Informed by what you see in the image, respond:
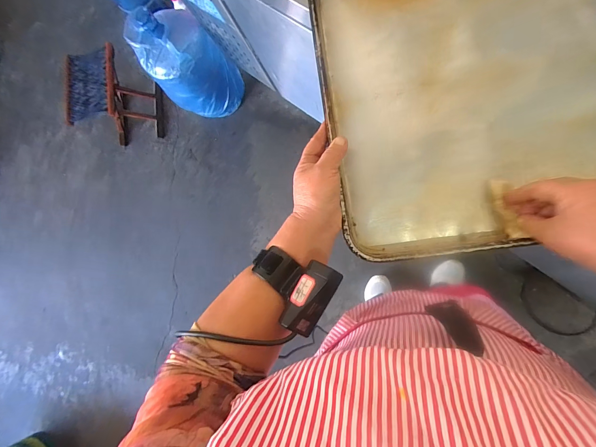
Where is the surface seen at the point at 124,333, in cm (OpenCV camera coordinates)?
(-92.2, 58.5, 157.8)

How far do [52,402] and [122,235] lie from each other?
930 mm

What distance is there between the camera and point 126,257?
5.227 feet

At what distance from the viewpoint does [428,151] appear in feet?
1.213

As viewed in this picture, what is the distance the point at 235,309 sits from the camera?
297 mm

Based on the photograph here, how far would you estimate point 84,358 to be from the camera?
4.960 feet

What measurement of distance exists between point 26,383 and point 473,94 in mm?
2270

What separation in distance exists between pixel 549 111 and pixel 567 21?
0.375 feet

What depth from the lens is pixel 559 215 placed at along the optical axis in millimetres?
279

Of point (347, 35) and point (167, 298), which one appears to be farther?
point (167, 298)

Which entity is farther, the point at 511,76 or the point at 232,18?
the point at 232,18

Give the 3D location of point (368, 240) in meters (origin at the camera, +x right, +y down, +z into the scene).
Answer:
(0.088, 0.021, 0.369)

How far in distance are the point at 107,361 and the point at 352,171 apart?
176.5cm

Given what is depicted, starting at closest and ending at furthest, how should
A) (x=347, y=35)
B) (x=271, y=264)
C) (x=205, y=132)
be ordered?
(x=271, y=264), (x=347, y=35), (x=205, y=132)

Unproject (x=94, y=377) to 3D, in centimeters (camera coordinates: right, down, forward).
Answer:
(-103.6, 78.8, 151.9)

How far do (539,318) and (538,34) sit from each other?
1.083 m

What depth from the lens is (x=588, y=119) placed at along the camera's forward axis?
1.131 feet

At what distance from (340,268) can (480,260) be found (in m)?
0.543

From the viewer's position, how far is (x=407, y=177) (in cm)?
36.7

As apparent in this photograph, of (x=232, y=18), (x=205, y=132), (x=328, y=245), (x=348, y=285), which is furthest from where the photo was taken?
(x=205, y=132)

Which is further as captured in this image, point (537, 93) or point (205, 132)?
point (205, 132)

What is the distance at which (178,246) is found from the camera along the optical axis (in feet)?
4.818

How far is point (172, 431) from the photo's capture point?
0.206m
